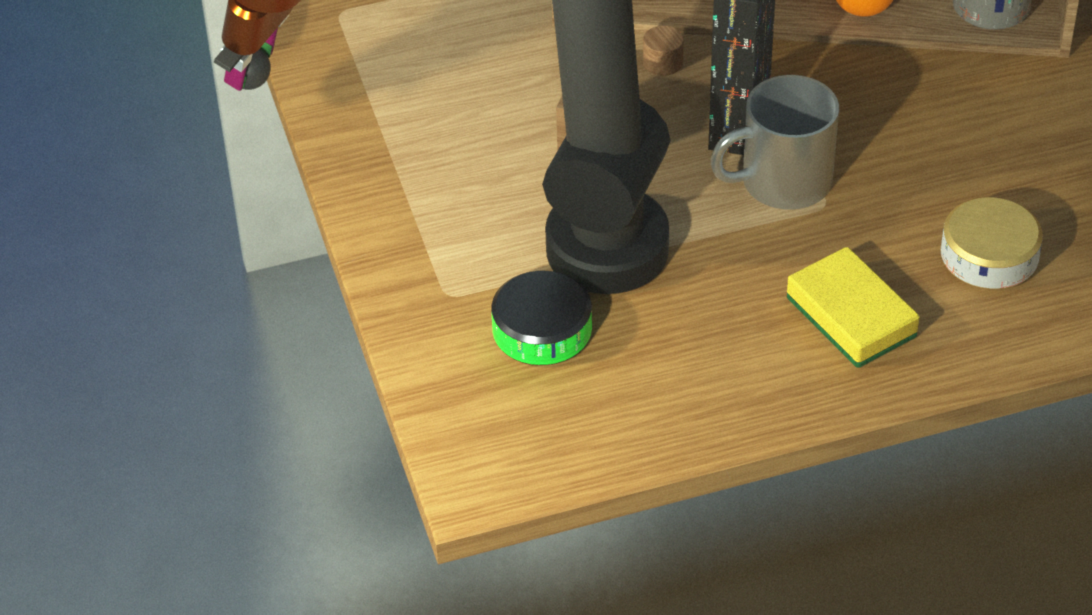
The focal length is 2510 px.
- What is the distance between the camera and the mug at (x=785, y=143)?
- 7.2 ft
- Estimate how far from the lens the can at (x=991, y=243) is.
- 7.1 ft
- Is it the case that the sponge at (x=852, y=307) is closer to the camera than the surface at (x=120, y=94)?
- Yes
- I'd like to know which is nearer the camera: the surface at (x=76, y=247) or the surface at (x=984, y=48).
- The surface at (x=984, y=48)
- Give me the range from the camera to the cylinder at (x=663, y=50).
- 7.7 ft
